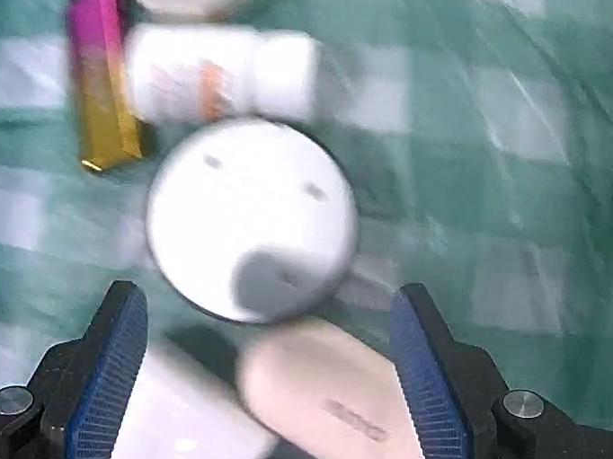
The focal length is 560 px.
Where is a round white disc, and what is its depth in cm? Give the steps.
Location: (252, 221)
Edge pixels: (162, 162), (341, 281)
Apparent size = sqrt((341 - 162)^2 + (281 - 162)^2) = 215 px
Physical size ≈ 6.3 cm
Depth = focal length * physical size / apparent size = 560 * 6.3 / 215 = 16.4 cm
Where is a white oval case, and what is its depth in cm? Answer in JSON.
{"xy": [335, 412], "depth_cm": 14.6}
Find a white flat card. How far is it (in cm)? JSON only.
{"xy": [187, 453], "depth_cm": 14.6}
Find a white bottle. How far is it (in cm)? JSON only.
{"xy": [218, 86], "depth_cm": 16.5}
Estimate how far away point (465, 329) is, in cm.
17.0
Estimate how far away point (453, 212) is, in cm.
17.7
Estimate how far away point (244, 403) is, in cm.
16.2
